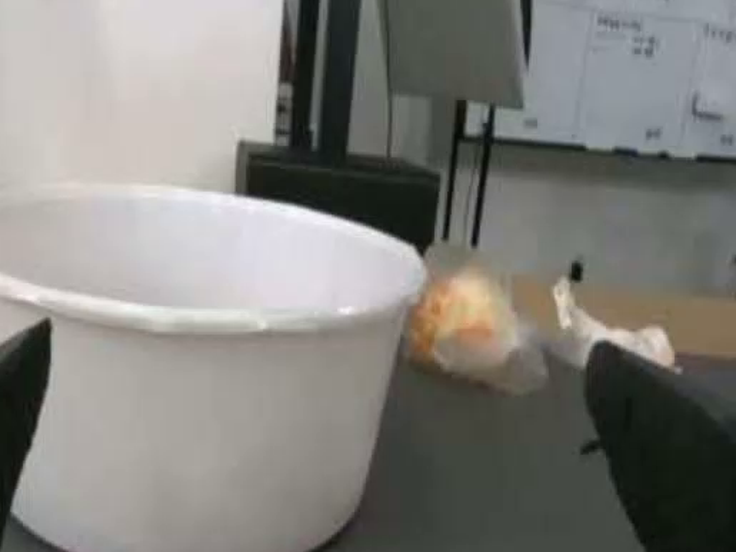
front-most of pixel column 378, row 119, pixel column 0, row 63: pixel column 0, row 63
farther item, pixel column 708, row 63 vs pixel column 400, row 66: pixel column 708, row 63
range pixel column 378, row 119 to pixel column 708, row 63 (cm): 137.4
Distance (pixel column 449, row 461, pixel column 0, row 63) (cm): 64.9
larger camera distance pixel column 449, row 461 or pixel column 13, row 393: pixel column 449, row 461
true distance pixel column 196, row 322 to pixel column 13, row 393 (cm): 11.9
